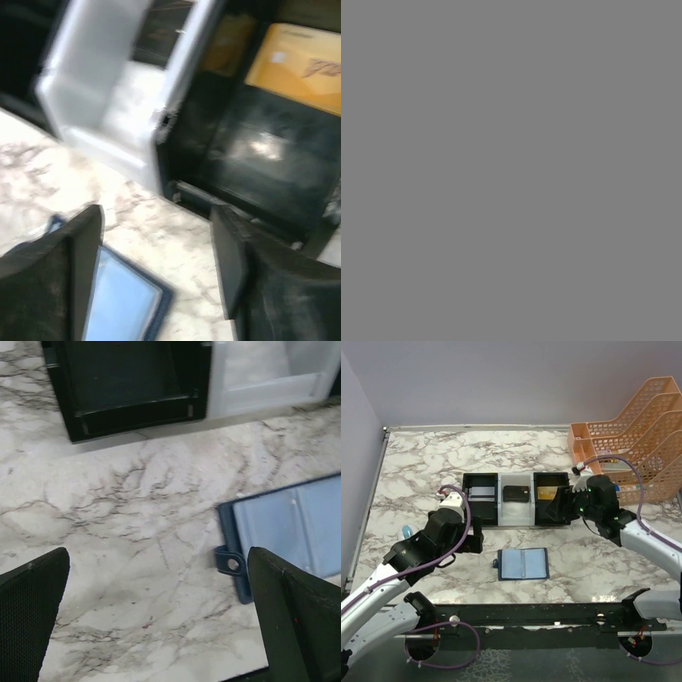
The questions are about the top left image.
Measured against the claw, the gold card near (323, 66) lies right.
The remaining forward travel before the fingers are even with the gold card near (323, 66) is 12 cm.
